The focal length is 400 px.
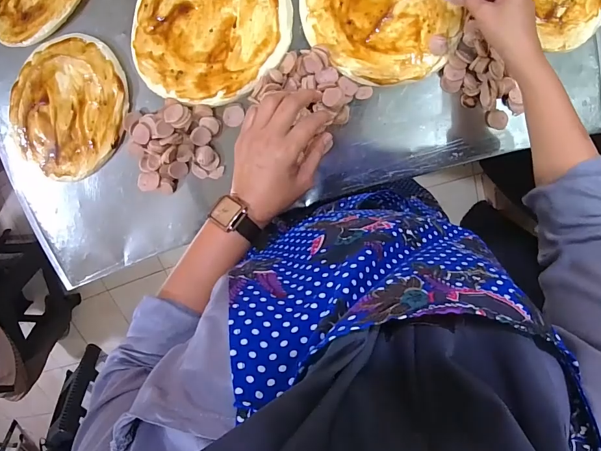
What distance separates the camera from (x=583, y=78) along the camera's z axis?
1.496 feet

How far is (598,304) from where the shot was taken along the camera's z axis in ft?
0.783

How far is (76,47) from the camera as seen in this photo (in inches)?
17.41

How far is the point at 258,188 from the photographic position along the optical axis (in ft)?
1.286

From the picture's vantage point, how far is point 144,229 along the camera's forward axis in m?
0.553

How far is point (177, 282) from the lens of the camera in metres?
0.390

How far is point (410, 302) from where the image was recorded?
7.75 inches

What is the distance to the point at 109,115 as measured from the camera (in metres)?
0.482

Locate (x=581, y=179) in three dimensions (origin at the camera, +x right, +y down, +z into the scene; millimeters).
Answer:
(262, -49, 307)

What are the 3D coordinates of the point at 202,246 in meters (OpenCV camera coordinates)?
(-0.100, 0.020, 0.395)

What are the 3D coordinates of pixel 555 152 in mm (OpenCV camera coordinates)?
(249, -78, 333)

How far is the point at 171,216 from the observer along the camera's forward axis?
55.0cm
